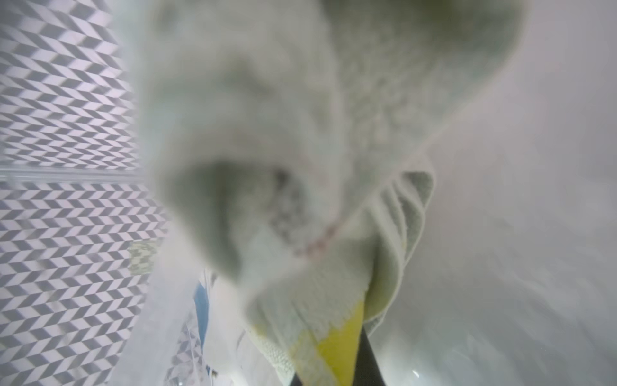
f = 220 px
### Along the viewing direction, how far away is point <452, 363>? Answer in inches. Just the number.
3.2

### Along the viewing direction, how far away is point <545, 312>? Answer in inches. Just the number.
2.4

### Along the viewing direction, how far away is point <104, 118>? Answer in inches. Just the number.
19.1

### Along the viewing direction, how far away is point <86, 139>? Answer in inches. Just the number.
20.7

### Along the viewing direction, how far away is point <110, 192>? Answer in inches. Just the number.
26.1

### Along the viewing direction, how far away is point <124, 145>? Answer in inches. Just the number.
23.0

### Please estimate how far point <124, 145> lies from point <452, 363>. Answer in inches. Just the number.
30.8

